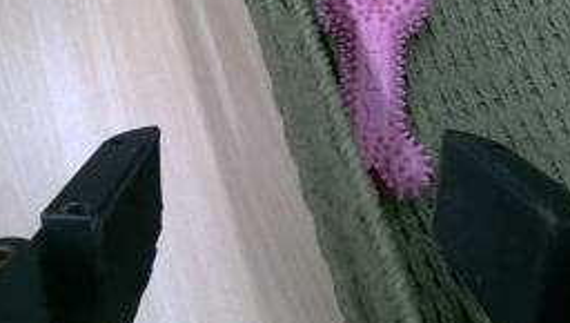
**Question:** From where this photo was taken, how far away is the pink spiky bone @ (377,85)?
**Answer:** 243mm

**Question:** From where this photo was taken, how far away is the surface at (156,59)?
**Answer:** 281mm

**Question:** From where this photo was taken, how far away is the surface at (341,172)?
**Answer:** 158mm

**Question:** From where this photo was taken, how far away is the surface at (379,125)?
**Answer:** 239mm

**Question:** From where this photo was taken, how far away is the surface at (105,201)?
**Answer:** 71mm

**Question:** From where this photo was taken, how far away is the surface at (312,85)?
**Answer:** 163mm

